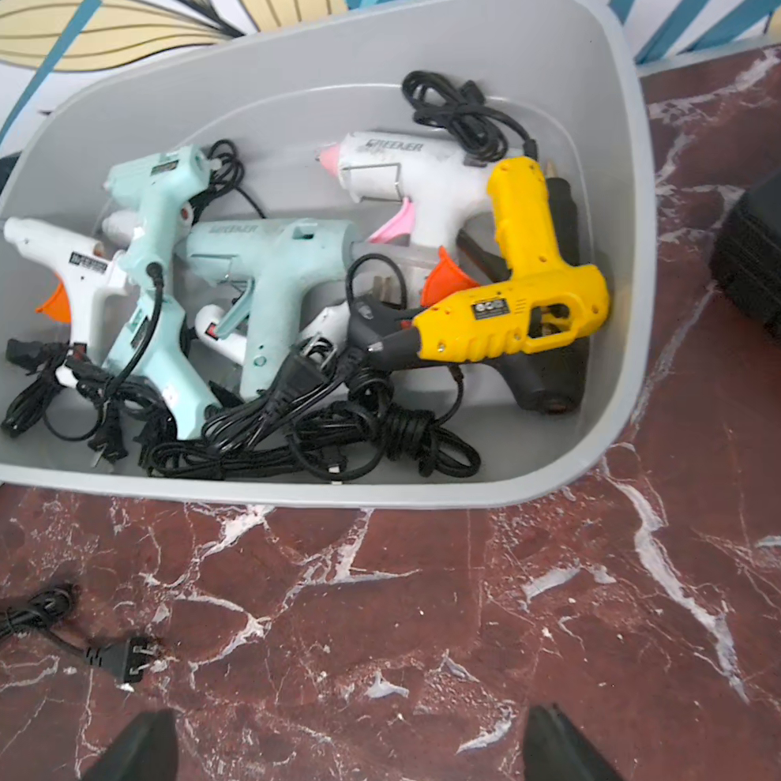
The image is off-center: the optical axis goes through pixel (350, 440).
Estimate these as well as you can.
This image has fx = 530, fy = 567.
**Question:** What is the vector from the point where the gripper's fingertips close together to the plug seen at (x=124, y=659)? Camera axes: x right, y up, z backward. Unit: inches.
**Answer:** (-5.8, -3.5, -10.1)

